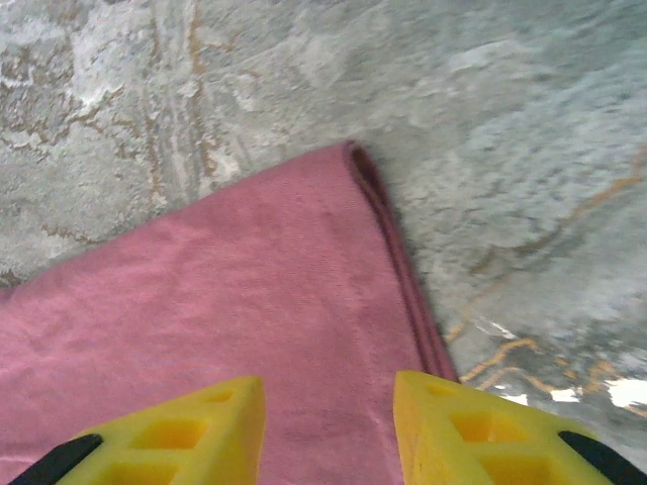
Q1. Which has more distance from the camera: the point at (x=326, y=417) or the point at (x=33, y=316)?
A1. The point at (x=33, y=316), by depth.

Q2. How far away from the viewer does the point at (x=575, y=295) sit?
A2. That's 4.3 inches.

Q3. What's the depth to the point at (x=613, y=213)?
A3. It's roughly 4.0 inches from the lens.

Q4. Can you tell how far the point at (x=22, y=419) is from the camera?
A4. Roughly 9.3 inches from the viewpoint.

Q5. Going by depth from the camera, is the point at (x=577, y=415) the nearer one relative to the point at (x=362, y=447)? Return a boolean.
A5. true

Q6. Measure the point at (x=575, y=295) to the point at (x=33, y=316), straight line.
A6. ~9.4 inches

